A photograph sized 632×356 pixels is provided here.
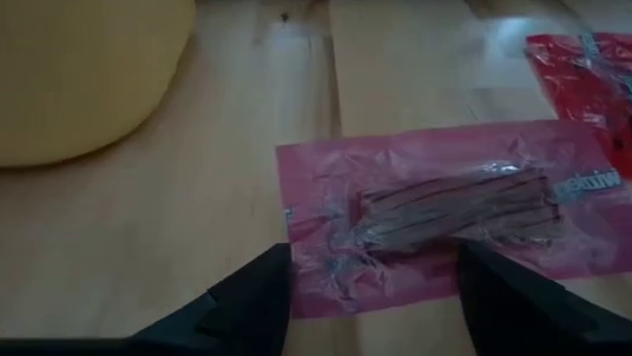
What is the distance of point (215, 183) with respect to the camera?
0.139 metres

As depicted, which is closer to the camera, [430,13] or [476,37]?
[476,37]

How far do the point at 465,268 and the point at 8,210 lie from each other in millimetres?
149

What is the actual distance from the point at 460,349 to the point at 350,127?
0.096 metres

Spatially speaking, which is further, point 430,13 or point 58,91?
point 430,13

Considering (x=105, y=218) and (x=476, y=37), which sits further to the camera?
(x=476, y=37)

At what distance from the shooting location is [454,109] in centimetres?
16.8

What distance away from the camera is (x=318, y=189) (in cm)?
12.6

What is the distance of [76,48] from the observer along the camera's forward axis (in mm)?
119

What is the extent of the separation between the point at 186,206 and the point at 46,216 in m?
0.047

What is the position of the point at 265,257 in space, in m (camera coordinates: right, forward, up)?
(-0.012, 0.094, -0.020)

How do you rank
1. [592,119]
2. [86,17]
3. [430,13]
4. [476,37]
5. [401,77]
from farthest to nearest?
1. [430,13]
2. [476,37]
3. [401,77]
4. [592,119]
5. [86,17]

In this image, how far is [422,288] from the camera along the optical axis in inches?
4.08

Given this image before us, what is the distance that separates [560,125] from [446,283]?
9.6cm

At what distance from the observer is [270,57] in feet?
0.684

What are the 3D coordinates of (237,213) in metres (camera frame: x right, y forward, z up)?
(-0.026, 0.128, -0.012)

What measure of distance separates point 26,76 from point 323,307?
11.0 cm

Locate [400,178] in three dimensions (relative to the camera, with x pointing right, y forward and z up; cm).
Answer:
(2.7, 12.2, 0.0)

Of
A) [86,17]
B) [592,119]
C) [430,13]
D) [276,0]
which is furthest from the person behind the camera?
[276,0]

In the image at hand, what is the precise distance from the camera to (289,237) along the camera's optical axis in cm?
11.7

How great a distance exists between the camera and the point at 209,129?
0.163 meters

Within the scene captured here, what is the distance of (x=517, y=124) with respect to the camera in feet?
0.514

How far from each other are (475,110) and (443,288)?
94 millimetres
